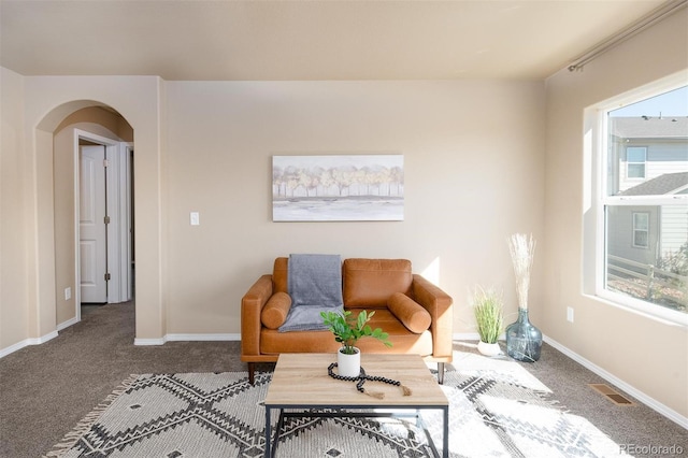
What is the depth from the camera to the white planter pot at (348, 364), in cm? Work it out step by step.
Edge pixels: (353, 347), (353, 377)
Real size across the view ≈ 15.8 cm
Size in pixels = 377 - 347 = 30 px
Focal length ≈ 370 px
Distance from the camera = focal length * real size / size in pixels = 370 * 15.8 / 30 = 194.9 cm
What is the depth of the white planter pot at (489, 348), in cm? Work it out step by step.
Edge pixels: (476, 348), (501, 350)
Real size across the view ≈ 21.5 cm
Size in pixels = sqrt((501 - 476)^2 + (350 - 348)^2) = 25 px
Distance from the camera = focal length * real size / size in pixels = 370 * 21.5 / 25 = 318.2 cm
